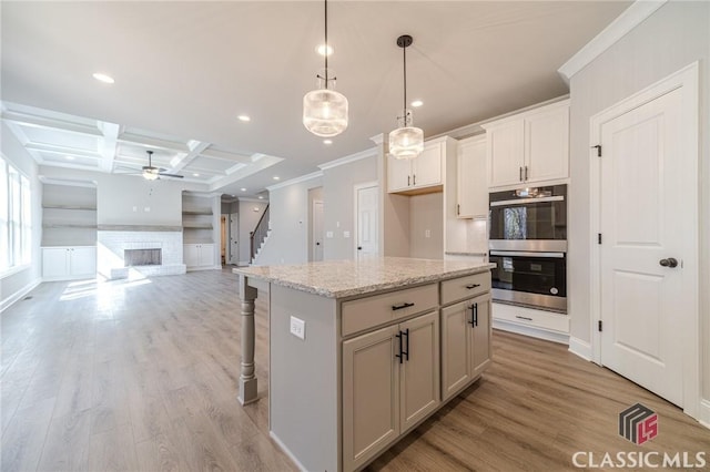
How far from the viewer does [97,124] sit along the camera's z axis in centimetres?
479

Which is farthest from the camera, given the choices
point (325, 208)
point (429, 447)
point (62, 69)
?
point (325, 208)

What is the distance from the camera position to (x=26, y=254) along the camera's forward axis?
6027 millimetres

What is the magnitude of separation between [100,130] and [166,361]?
4495 millimetres

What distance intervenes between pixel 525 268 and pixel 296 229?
587 centimetres

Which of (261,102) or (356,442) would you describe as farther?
(261,102)

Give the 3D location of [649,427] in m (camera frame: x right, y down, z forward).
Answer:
(1.77, 1.15, 1.74)

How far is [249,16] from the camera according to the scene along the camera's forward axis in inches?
82.7

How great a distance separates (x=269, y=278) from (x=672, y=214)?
2639mm

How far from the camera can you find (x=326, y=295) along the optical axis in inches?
47.4

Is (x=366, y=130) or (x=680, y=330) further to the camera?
(x=366, y=130)

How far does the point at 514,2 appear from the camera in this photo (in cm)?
200

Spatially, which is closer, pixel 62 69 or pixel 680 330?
pixel 680 330

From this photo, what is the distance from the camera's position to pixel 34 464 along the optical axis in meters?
1.46

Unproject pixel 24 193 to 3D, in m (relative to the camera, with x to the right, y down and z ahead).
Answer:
(-6.78, -0.88, 5.94)

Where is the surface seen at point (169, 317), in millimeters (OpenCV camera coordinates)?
(-2719, 1193, 4227)

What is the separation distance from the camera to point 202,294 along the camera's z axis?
5.93 metres

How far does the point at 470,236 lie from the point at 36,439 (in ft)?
14.7

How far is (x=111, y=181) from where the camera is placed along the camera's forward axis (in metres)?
8.30

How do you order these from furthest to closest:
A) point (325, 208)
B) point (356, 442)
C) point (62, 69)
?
point (325, 208) → point (62, 69) → point (356, 442)

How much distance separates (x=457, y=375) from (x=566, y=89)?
327 cm

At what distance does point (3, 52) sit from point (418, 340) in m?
4.10

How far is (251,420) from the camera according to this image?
1836 mm
